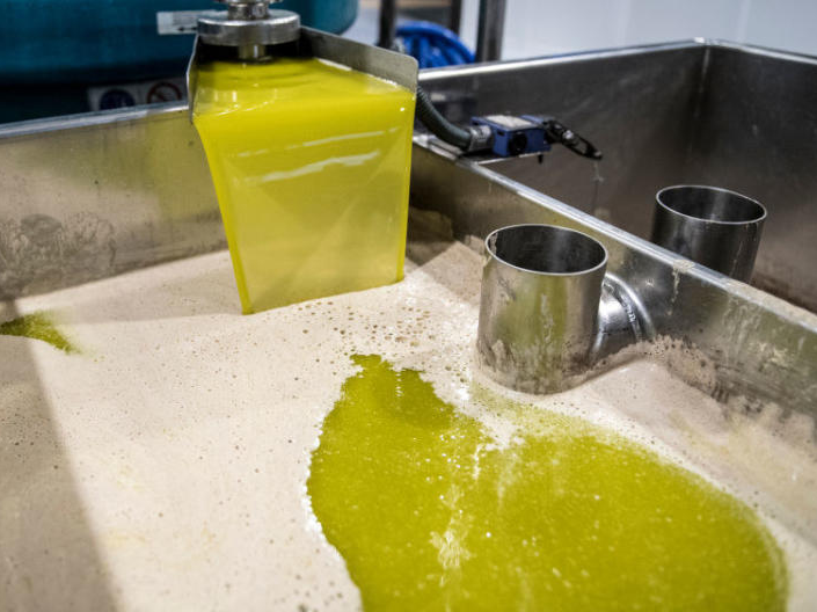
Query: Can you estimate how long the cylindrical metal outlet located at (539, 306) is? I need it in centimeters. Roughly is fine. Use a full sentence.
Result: The physical length of the cylindrical metal outlet located at (539, 306) comes to roughly 14cm.
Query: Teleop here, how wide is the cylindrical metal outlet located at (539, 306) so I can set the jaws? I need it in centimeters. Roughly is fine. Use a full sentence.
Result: The span of the cylindrical metal outlet located at (539, 306) from edge to edge is 10cm.
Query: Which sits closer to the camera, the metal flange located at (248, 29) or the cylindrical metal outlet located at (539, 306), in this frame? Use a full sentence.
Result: Depth-wise, of the metal flange located at (248, 29) and the cylindrical metal outlet located at (539, 306), the nearer is the cylindrical metal outlet.
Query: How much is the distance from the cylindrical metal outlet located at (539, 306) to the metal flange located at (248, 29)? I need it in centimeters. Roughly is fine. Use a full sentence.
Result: Measured point to point, the cylindrical metal outlet located at (539, 306) and the metal flange located at (248, 29) are 43cm apart.
